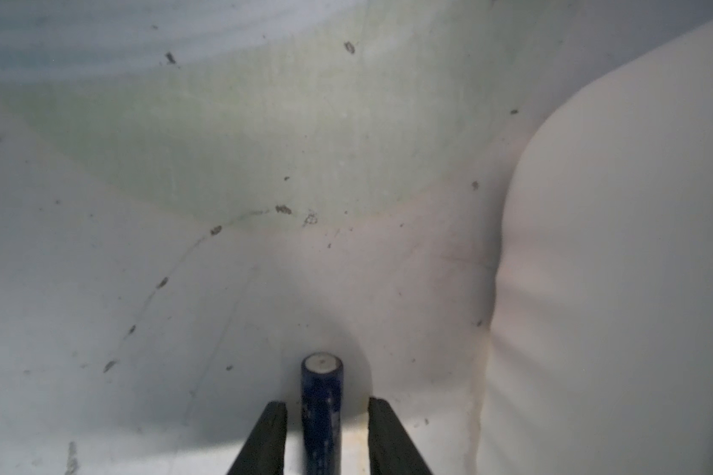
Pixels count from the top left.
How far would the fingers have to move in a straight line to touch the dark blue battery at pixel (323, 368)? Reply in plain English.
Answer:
The separation between the fingertips and the dark blue battery measures 16 millimeters.
